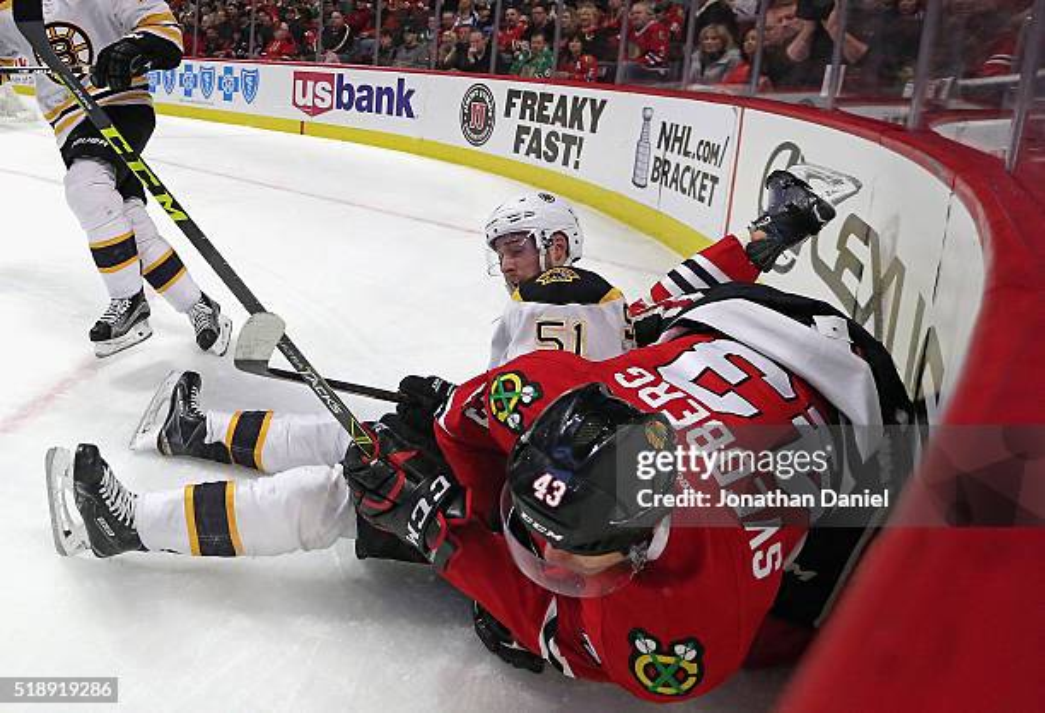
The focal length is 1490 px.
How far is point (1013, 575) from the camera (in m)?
1.743
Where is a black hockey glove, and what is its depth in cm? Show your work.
Position in the image: (405, 490)
Endpoints: (373, 425), (451, 553)
Apparent size = sqrt((451 - 373)**2 + (553 - 425)**2) = 150 px
Physical size ~ 29.6 cm
Depth = focal length * physical size / apparent size = 1490 * 29.6 / 150 = 294.0 cm
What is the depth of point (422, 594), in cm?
315.1
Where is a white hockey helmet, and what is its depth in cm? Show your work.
Position in the image: (538, 224)
Endpoints: (490, 214), (583, 234)
Apparent size = sqrt((583 - 490)**2 + (234 - 214)**2) = 95 px
Physical size ~ 22.8 cm
Depth = focal length * physical size / apparent size = 1490 * 22.8 / 95 = 357.6 cm
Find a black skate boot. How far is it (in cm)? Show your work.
Position in the image: (105, 505)
Endpoints: (81, 444), (122, 551)
Apparent size = sqrt((122 - 81)**2 + (551 - 444)**2) = 115 px
Physical size ~ 24.1 cm
Depth = focal length * physical size / apparent size = 1490 * 24.1 / 115 = 312.3 cm
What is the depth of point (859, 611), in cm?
170.5
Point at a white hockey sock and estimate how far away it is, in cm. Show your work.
Position in the image: (105, 226)
Endpoints: (81, 159), (128, 295)
Apparent size = sqrt((128 - 81)**2 + (295 - 159)**2) = 144 px
Physical size ~ 43.6 cm
Depth = focal length * physical size / apparent size = 1490 * 43.6 / 144 = 451.1 cm
